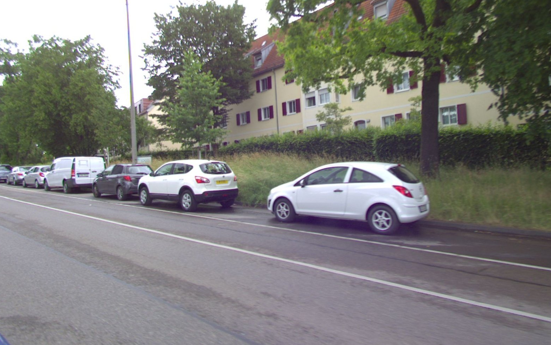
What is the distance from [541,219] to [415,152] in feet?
37.2

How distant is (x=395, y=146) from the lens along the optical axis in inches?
749

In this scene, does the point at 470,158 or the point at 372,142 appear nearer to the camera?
the point at 470,158

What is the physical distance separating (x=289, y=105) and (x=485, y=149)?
1993 centimetres

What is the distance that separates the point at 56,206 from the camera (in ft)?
44.8

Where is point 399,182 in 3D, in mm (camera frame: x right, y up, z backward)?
(2509, -202, -7170)

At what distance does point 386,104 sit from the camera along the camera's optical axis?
86.2 feet

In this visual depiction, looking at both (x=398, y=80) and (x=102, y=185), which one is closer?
(x=398, y=80)

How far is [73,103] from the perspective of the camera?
99.8ft

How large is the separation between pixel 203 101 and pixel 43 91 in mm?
19559

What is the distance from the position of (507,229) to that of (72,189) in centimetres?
1898

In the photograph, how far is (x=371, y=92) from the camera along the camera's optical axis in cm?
2700

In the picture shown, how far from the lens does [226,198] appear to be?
1099 centimetres

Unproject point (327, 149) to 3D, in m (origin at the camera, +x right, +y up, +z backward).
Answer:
(3.27, 1.39, -21.88)

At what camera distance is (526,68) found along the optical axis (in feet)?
26.5

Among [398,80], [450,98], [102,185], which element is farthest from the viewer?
[450,98]

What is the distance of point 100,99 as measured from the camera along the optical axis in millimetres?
33792

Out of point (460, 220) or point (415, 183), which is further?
point (460, 220)

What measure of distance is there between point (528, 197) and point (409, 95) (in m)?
17.8

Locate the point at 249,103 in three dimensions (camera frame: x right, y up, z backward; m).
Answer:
(-2.76, 7.20, -37.34)

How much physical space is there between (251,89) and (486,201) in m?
30.8

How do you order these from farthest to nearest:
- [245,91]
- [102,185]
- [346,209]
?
[245,91] > [102,185] > [346,209]

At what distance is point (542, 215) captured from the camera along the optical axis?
7.55m
